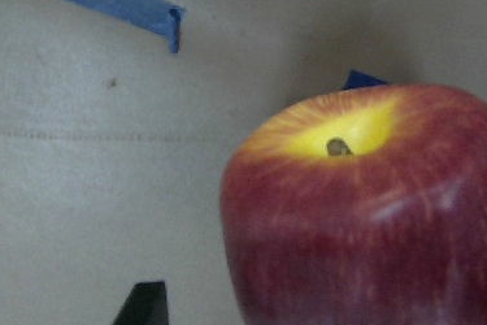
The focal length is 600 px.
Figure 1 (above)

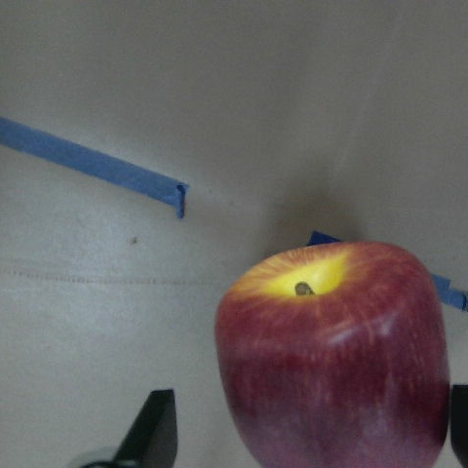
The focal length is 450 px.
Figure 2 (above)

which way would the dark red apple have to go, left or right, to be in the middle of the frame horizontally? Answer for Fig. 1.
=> Left
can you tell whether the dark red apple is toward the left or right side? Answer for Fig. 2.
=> Right
